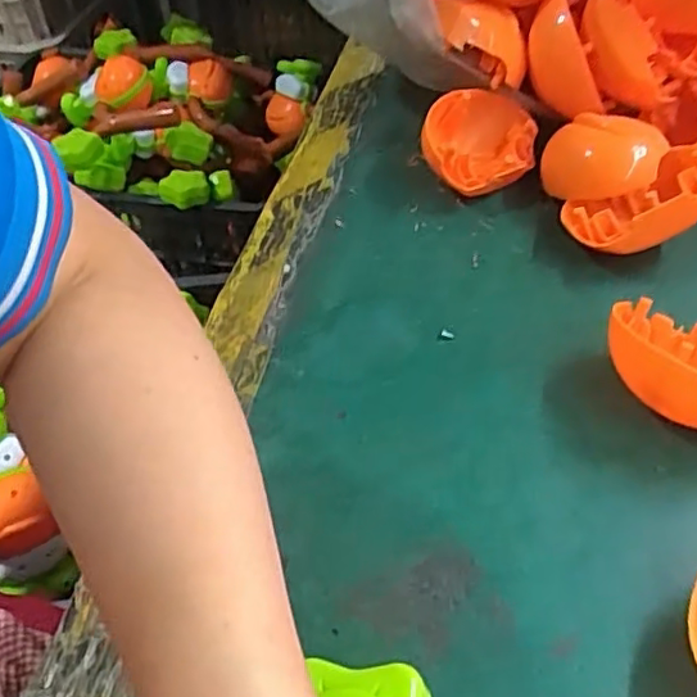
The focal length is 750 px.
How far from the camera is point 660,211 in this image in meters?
0.430

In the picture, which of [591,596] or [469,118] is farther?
[469,118]

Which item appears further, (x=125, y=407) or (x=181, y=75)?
(x=181, y=75)

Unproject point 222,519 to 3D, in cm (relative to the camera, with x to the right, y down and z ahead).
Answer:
(-3.7, 5.0, 22.0)

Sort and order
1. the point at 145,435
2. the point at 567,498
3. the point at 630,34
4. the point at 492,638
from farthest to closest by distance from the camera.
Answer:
the point at 630,34, the point at 567,498, the point at 492,638, the point at 145,435

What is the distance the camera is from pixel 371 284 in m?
0.472

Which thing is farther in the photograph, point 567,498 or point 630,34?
point 630,34

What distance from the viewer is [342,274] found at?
1.577 feet

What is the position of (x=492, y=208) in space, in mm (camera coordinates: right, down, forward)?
(100, -98, 520)

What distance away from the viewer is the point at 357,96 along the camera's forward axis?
0.640 meters

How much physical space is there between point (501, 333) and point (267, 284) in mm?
148

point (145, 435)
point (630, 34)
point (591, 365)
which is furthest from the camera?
point (630, 34)

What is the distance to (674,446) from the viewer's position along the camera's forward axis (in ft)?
1.217

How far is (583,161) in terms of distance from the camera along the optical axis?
1.617ft

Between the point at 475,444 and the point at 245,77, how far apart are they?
1.084m

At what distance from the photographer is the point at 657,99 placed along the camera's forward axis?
20.00 inches

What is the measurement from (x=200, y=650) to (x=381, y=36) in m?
0.491

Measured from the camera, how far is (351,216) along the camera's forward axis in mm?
524

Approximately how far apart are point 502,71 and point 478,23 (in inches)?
1.70

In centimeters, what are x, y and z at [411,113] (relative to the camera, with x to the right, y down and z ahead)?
(5.0, -18.7, 59.4)

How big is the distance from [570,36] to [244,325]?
14.25 inches

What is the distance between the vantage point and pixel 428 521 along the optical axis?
352 mm

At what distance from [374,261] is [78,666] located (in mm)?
291
